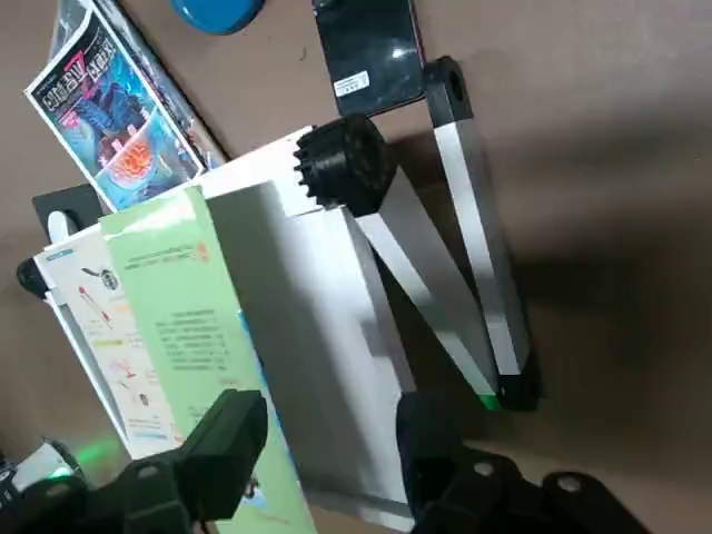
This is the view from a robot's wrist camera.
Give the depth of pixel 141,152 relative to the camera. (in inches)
18.3 inches.
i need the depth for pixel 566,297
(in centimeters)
29.5 centimeters.
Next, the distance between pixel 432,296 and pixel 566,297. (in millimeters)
115 millimeters.
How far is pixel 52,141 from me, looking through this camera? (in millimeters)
600 millimeters.
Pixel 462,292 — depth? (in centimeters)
27.8 centimeters.
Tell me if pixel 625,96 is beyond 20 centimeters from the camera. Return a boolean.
True
